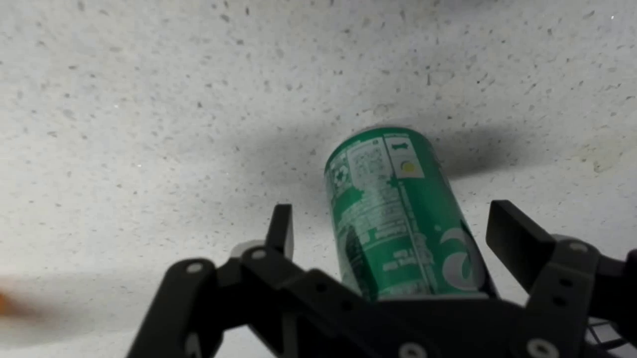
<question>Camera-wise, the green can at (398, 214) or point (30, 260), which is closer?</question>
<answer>the green can at (398, 214)</answer>
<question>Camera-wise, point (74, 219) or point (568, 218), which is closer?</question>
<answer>point (74, 219)</answer>
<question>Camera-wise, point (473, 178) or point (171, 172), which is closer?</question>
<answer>point (171, 172)</answer>
